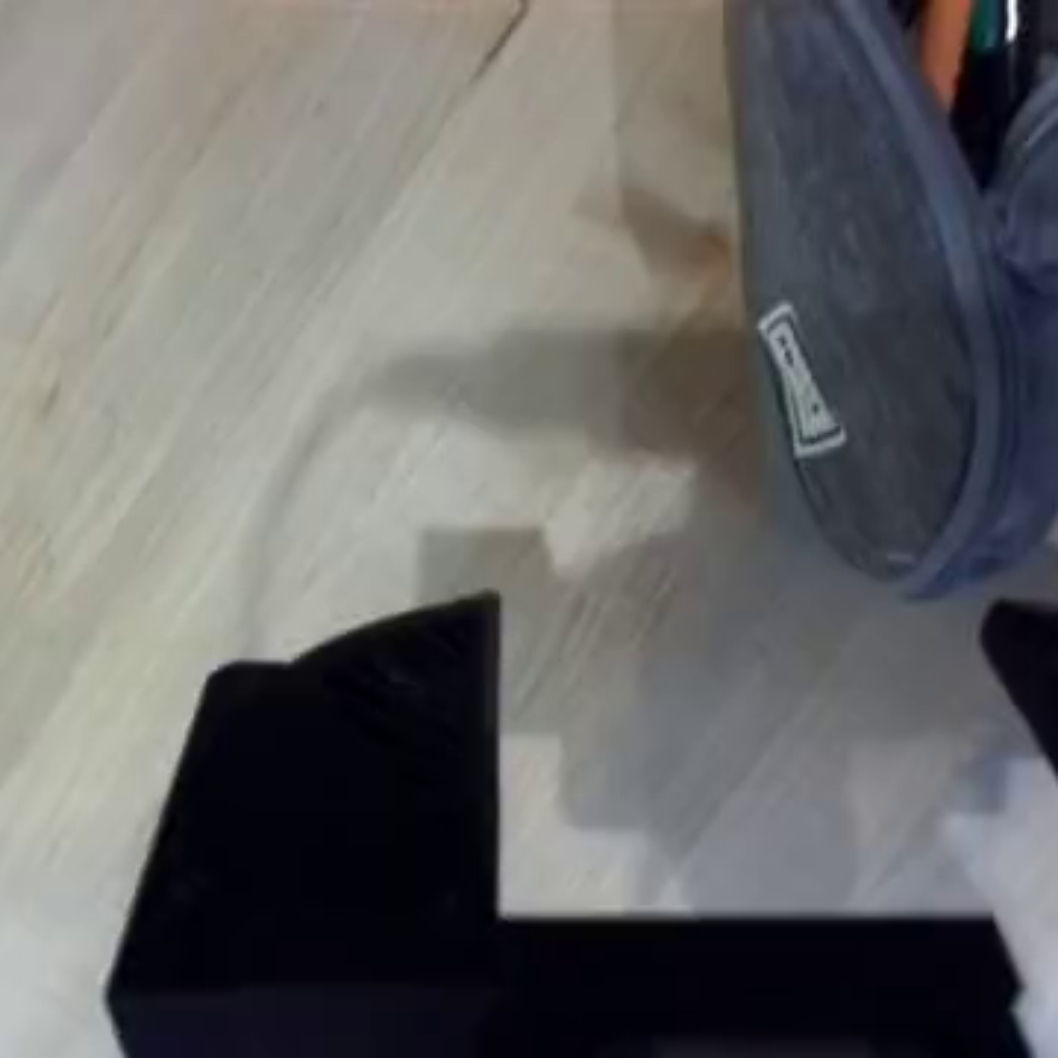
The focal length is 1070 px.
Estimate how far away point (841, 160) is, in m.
0.230
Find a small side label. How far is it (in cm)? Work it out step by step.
Location: (800, 383)
Edges: (770, 309), (822, 452)
Apparent size = √((822 - 770)² + (452 - 309)²) = 152 px
Physical size ≈ 3.9 cm
Depth = focal length · physical size / apparent size = 1070 · 3.9 / 152 = 27.5 cm
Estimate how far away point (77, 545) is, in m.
0.334
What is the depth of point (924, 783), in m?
0.307
